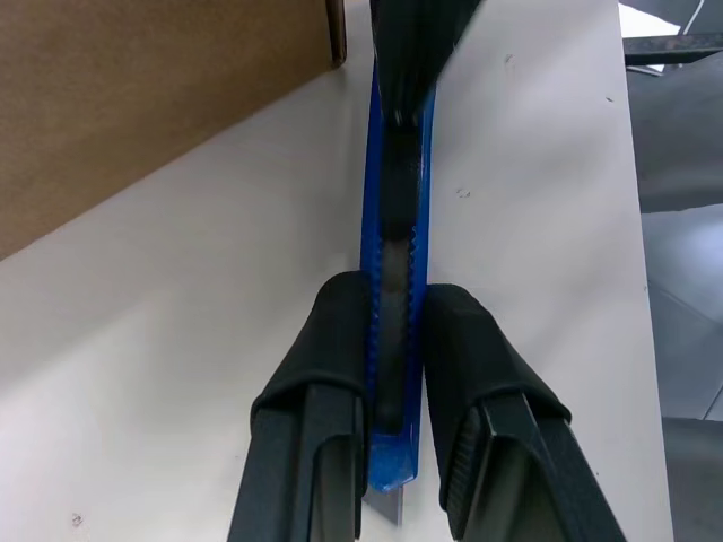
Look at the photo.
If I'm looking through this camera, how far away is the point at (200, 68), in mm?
The point at (200, 68) appears at a camera distance of 98 mm.
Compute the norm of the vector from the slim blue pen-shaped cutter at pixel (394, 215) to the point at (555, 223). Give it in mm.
The distance of the slim blue pen-shaped cutter at pixel (394, 215) from the point at (555, 223) is about 45 mm.
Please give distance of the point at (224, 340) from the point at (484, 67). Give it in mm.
The straight-line distance between the point at (224, 340) and the point at (484, 67) is 104 mm.
